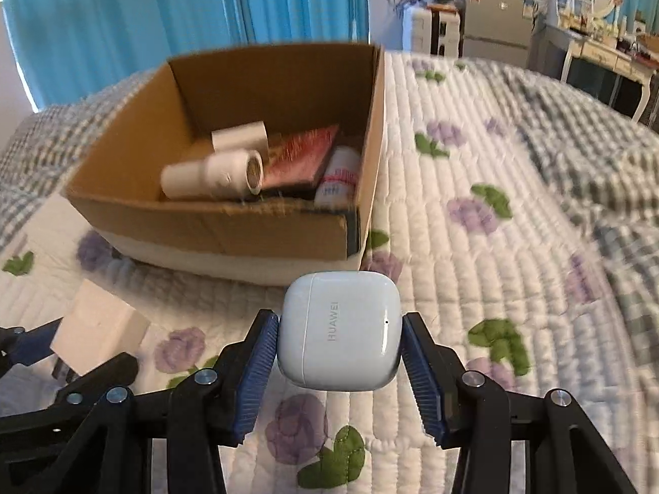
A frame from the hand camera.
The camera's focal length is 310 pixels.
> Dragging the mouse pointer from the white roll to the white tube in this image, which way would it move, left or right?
Right.
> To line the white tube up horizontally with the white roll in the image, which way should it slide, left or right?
Left.
